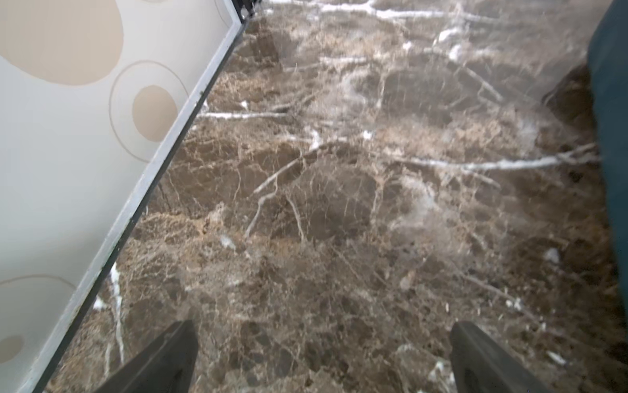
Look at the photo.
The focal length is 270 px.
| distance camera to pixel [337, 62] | 10.1 inches |
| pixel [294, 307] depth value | 6.7 inches |
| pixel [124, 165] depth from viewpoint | 11.1 inches |
